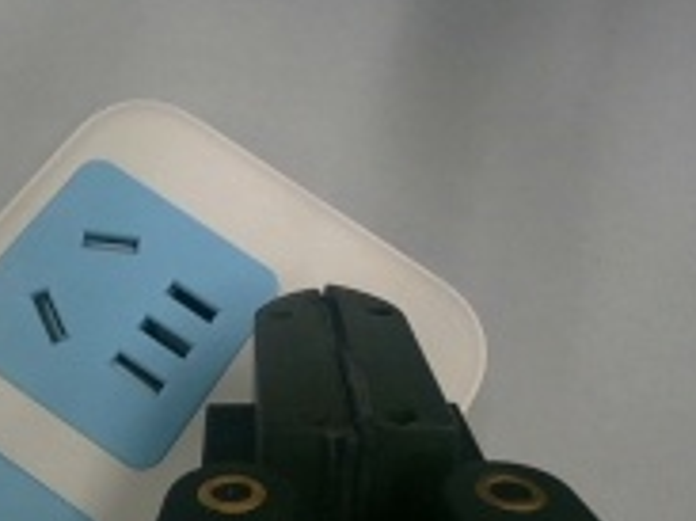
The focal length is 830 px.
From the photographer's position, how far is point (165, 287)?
112mm

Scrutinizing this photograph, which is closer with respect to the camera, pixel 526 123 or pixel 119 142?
pixel 119 142

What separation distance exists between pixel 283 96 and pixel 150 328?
0.070 metres

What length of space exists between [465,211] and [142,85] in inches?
2.63

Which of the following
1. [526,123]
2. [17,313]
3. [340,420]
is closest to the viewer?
[340,420]

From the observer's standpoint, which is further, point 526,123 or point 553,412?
point 526,123

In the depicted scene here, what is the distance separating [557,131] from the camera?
0.580 ft

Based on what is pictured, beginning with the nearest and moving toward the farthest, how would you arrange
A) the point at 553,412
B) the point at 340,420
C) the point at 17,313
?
the point at 340,420, the point at 17,313, the point at 553,412

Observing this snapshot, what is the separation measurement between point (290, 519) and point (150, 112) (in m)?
0.077

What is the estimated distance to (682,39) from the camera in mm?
195

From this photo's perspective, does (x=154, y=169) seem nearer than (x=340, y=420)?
No

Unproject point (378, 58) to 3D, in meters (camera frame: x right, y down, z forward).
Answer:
(0.006, -0.041, 0.173)

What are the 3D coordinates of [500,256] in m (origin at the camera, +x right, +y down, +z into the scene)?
(0.028, -0.001, 0.162)

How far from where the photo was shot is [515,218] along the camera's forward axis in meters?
0.166

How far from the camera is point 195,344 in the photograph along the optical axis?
0.361 feet

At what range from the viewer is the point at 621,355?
0.525 feet

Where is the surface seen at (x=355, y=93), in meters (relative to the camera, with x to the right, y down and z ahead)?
(0.001, -0.033, 0.169)

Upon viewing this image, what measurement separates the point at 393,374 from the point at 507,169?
9.4cm

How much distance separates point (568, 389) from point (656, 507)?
0.98 inches

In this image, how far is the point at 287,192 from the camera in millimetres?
123

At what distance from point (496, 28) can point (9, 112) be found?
0.102 metres

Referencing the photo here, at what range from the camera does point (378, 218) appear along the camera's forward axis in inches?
6.26

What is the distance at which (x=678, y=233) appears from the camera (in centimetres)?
17.4
